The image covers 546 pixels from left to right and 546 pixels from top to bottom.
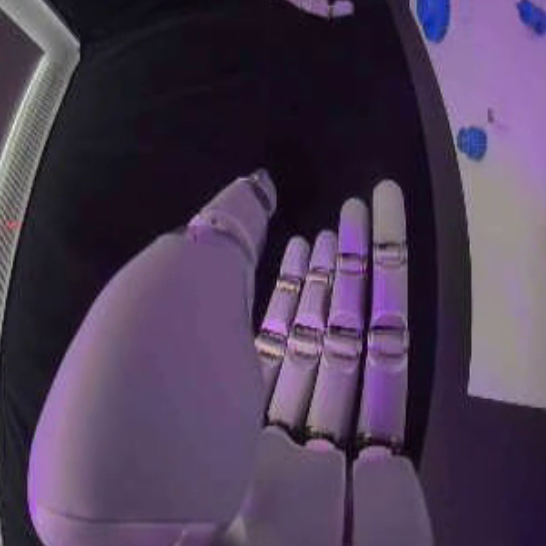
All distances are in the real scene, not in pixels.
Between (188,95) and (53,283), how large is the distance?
2.488 feet

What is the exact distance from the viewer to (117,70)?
2.967ft

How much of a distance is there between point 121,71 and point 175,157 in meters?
0.683

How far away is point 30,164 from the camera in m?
0.862

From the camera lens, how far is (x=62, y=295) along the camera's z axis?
0.659m

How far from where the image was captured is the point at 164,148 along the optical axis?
2.304 feet

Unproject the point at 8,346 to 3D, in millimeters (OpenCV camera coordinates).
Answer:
(-1180, 274, 660)

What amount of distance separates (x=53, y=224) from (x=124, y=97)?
54.4 cm

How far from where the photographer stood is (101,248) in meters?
0.669

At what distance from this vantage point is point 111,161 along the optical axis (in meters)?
0.746

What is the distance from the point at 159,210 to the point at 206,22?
0.732 m

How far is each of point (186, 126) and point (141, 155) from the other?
181 mm

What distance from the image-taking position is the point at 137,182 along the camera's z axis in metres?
0.694

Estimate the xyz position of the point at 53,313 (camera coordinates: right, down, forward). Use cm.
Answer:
(-78.4, 11.9, 64.9)

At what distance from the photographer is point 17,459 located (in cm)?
52.5

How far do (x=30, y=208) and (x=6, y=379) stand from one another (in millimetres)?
715

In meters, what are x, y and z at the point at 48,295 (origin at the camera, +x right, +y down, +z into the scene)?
(-0.842, 0.067, 0.672)

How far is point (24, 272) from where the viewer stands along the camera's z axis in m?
0.734
